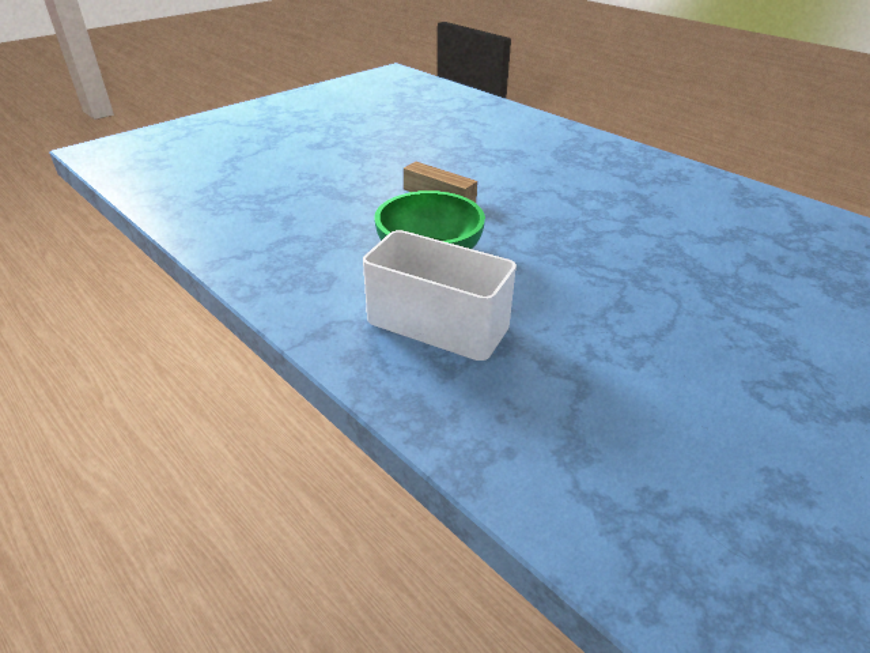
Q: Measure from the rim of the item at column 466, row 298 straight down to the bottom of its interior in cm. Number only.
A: 5.0
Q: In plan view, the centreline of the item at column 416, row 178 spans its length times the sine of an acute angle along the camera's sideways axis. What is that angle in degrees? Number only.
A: 54
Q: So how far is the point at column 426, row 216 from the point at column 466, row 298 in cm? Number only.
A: 17.0
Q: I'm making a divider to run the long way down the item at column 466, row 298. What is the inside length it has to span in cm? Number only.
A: 9.3
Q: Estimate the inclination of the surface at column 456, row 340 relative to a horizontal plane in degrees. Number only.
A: 90
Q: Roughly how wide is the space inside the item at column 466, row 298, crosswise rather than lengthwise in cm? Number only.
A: 4.6
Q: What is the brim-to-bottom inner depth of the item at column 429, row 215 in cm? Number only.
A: 3.2
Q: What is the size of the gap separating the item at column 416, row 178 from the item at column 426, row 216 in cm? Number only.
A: 4.1
